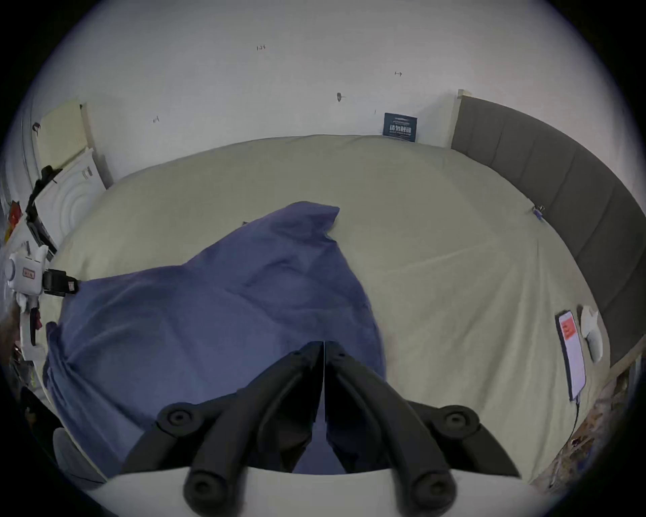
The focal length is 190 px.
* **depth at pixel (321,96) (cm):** 65
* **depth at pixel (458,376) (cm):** 13
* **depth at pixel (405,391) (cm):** 13
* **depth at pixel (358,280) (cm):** 20
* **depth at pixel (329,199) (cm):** 32
